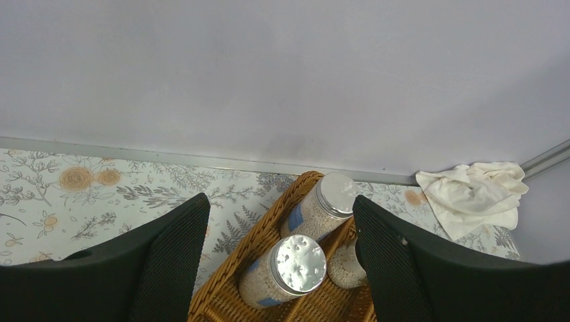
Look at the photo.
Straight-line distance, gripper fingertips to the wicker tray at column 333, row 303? 347 mm.
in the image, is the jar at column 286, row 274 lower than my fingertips Yes.
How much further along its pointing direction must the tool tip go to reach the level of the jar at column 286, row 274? 14 mm.
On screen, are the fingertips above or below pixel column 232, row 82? Below.
